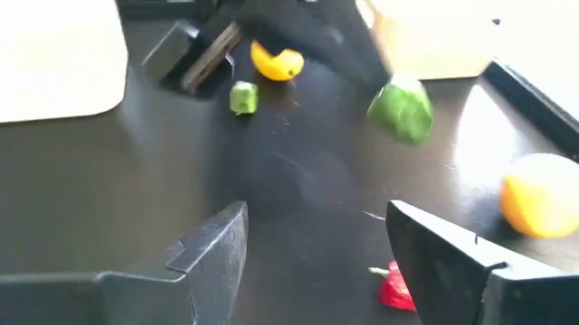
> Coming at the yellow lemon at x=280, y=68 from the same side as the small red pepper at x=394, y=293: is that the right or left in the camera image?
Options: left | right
right
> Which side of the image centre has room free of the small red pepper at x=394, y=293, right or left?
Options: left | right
left
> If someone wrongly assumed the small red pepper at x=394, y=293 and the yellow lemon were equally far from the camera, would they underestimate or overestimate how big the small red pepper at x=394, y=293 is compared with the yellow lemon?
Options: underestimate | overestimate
overestimate
